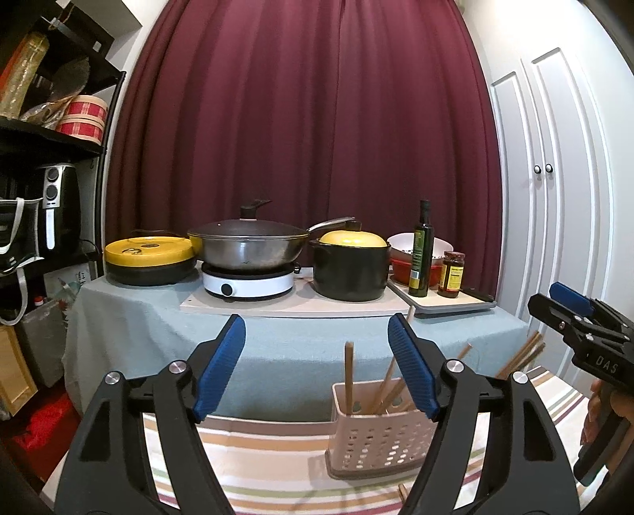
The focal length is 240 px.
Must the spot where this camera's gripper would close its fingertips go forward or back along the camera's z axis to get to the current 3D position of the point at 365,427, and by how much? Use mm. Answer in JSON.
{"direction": "forward", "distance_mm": 78}

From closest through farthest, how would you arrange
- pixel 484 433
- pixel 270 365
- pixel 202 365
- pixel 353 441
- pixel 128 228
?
1. pixel 202 365
2. pixel 353 441
3. pixel 484 433
4. pixel 270 365
5. pixel 128 228

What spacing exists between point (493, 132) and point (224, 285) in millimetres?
1205

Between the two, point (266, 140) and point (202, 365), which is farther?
point (266, 140)

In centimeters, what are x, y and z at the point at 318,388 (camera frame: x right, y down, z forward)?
(0.2, 27.7, 45.6)

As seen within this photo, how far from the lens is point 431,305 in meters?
0.56

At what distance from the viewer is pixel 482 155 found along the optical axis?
78.6 centimetres

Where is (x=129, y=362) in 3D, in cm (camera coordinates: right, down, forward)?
(-44.7, 25.3, 41.1)

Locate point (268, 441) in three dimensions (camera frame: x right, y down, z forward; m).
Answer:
(-0.077, 0.290, 0.295)

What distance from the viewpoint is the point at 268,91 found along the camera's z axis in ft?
2.74

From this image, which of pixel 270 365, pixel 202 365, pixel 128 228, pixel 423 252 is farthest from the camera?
pixel 128 228

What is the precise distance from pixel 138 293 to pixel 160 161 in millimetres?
643

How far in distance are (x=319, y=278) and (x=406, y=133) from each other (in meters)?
0.76

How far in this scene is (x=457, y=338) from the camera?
0.49 metres

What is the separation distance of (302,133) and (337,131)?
14.6cm

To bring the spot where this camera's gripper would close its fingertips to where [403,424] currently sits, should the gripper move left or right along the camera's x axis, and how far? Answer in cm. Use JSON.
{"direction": "right", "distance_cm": 9.5}

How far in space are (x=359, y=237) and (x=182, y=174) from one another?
0.75m

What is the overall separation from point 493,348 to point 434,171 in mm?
748

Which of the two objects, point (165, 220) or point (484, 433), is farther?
point (165, 220)

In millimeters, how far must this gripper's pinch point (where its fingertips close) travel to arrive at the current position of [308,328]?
403

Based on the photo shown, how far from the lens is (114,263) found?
1.504 ft

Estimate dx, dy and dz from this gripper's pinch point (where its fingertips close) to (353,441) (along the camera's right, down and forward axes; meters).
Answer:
(0.041, 0.174, 0.084)

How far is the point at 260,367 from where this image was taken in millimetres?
443

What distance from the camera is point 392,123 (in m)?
0.91

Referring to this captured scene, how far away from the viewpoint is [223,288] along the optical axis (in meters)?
0.52

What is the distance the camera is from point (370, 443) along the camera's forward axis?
0.707ft

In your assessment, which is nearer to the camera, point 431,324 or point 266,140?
point 431,324
